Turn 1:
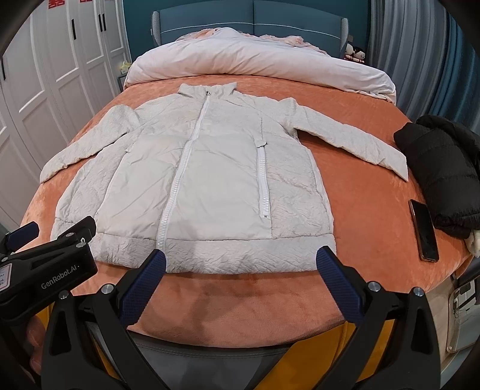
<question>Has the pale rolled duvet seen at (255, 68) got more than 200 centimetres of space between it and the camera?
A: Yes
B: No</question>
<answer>B</answer>
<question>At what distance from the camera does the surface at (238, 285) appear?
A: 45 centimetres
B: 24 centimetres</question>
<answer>B</answer>
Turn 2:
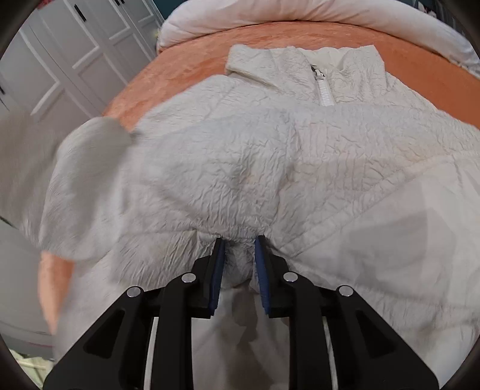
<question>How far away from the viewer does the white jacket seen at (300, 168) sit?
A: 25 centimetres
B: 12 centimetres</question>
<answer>B</answer>
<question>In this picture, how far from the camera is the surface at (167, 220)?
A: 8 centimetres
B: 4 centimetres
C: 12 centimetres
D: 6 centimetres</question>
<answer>C</answer>
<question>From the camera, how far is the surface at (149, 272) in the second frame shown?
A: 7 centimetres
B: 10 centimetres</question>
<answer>B</answer>
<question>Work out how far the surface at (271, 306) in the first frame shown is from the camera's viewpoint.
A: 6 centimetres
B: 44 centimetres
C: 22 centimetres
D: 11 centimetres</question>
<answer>C</answer>
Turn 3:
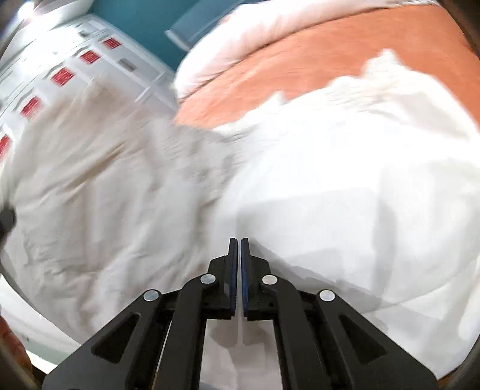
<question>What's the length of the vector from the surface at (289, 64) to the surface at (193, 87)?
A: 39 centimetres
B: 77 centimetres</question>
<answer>B</answer>
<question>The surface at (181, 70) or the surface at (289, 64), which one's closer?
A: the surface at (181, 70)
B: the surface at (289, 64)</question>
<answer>B</answer>
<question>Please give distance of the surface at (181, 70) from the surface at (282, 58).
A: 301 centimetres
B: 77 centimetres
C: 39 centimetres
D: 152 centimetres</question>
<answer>B</answer>
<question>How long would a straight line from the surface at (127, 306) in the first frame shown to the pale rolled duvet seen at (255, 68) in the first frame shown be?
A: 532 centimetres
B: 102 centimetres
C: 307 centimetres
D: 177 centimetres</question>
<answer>B</answer>
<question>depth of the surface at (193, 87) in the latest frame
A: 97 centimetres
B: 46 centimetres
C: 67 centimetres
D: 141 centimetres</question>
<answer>A</answer>
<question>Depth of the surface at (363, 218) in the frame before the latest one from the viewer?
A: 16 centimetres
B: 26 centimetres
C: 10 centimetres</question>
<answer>C</answer>
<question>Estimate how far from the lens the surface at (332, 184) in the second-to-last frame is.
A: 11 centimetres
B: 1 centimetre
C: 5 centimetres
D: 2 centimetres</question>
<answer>A</answer>
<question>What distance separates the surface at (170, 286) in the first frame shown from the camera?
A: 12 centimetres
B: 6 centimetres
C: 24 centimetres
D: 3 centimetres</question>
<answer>C</answer>
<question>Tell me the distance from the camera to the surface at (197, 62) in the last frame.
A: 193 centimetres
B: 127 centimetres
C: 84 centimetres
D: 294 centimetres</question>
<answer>C</answer>
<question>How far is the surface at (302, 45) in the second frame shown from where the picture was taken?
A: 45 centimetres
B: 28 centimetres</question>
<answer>B</answer>
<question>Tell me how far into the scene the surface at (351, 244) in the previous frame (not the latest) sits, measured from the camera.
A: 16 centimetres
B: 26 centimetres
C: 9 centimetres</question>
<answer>C</answer>
